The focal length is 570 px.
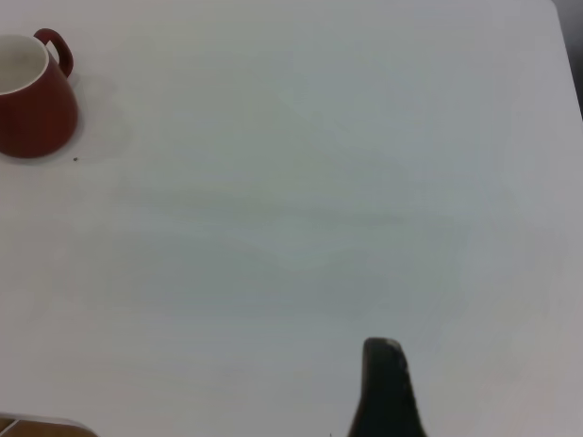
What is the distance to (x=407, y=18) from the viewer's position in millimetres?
681

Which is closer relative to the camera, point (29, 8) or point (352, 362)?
point (352, 362)

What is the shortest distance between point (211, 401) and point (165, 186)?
0.209 metres

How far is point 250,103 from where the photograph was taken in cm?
60.8

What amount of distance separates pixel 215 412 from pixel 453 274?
0.779 feet

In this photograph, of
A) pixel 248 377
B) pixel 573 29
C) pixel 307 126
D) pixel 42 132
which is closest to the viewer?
pixel 248 377

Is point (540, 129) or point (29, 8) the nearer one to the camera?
point (540, 129)

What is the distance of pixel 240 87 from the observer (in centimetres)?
61.9

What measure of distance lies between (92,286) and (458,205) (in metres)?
0.343

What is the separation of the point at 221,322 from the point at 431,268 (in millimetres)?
193

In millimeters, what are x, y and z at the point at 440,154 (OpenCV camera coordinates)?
(150, -64, 582)

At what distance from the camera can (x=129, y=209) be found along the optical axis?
53.8 centimetres

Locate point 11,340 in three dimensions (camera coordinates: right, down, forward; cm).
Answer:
(-22.9, 10.0, 47.2)

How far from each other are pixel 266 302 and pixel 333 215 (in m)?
0.108

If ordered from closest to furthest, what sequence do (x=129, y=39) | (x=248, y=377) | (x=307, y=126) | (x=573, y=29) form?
(x=248, y=377) → (x=307, y=126) → (x=129, y=39) → (x=573, y=29)

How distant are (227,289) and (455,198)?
236 millimetres

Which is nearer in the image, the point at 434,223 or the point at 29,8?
the point at 434,223

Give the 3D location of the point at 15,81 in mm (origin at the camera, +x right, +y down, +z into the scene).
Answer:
(-261, -130, 548)

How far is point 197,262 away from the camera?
51.3 centimetres

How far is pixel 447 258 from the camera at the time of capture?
20.61 inches

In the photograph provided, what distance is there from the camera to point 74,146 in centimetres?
57.1

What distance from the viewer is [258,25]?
0.667m

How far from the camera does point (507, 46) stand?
26.08 inches
